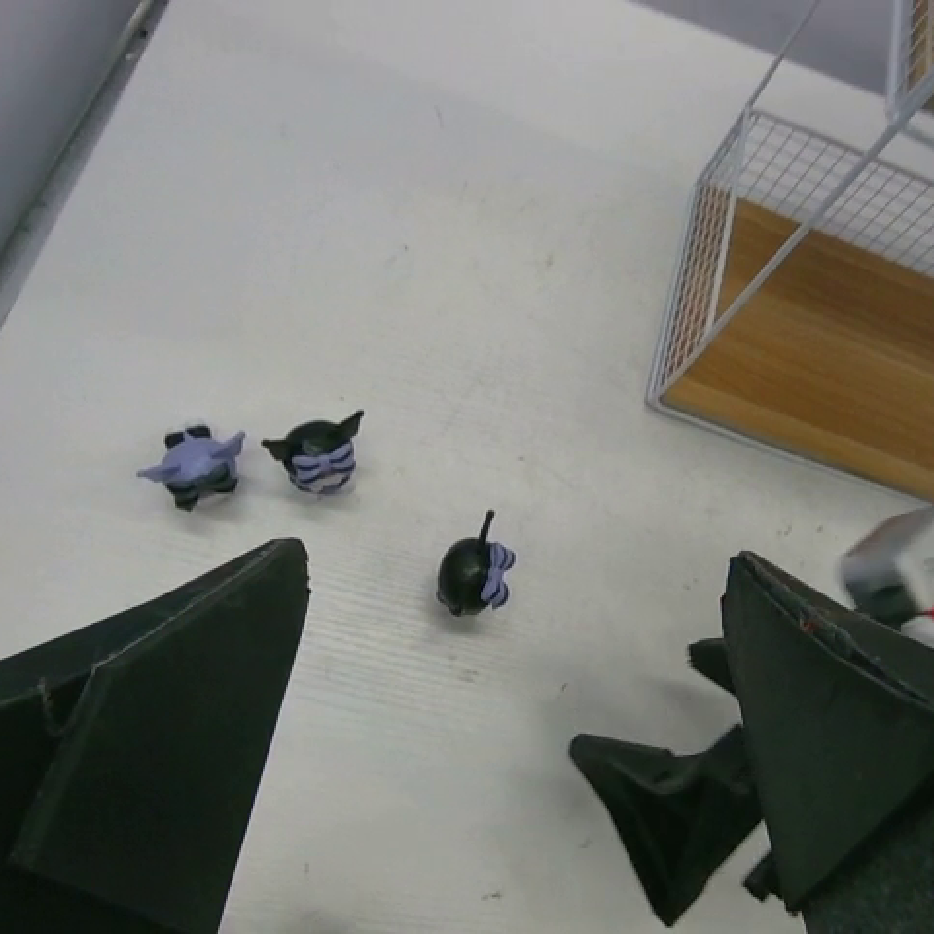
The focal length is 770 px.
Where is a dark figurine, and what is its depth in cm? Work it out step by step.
Position in the image: (475, 565)
Edge pixels: (444, 606), (506, 547)
Size in the image = √((506 - 444)² + (606 - 547)²) = 86 px
Real size ≈ 4.2 cm
Depth = focal length × real size / size in the image = 770 × 4.2 / 86 = 37.6 cm
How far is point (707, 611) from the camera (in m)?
0.453
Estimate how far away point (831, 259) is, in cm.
56.2
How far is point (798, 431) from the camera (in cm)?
49.9
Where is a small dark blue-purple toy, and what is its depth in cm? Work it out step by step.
Position in the image: (199, 466)
Edge pixels: (160, 462), (237, 474)
Size in the image = √((237 - 160)² + (474 - 462)²) = 78 px
Real size ≈ 3.7 cm
Depth = focal length × real size / size in the image = 770 × 3.7 / 78 = 36.5 cm
